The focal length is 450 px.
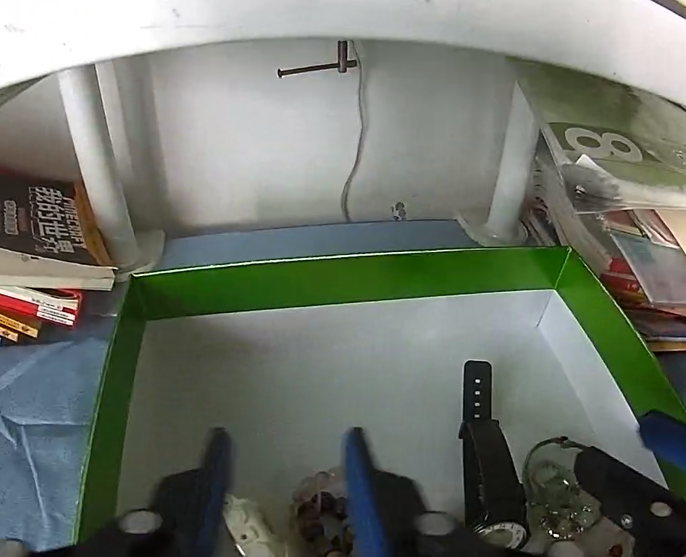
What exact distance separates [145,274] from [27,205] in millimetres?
172

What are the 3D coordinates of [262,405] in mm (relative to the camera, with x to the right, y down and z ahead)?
(-45, 72, 242)

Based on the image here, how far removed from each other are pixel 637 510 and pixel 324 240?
319 millimetres

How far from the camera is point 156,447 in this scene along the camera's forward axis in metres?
0.20

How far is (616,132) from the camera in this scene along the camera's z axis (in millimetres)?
197

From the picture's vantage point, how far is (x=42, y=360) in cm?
25.0

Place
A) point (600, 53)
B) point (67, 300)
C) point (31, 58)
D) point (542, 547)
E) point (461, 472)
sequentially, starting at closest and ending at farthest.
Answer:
point (31, 58)
point (600, 53)
point (542, 547)
point (461, 472)
point (67, 300)

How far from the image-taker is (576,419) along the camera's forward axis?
0.24 metres

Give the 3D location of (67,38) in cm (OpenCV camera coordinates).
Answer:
(-5.3, -5.1, 6.9)

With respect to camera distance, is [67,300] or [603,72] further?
[67,300]

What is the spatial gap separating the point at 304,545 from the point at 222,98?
0.34m

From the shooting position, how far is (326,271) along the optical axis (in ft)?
0.79

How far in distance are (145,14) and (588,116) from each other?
226mm

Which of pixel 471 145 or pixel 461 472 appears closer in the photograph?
pixel 461 472

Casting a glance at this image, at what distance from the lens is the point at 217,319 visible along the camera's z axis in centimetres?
24.7

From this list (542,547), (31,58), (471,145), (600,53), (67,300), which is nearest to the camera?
(31,58)

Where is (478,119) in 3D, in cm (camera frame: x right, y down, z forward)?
(13.4, -15.6, 40.2)

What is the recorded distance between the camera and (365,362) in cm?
27.0

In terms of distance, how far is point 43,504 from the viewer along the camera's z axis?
0.582 ft

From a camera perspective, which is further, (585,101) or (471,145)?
(471,145)

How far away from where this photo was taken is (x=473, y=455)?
206mm

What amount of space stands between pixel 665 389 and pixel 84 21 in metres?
0.27

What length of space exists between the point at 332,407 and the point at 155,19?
0.703 feet
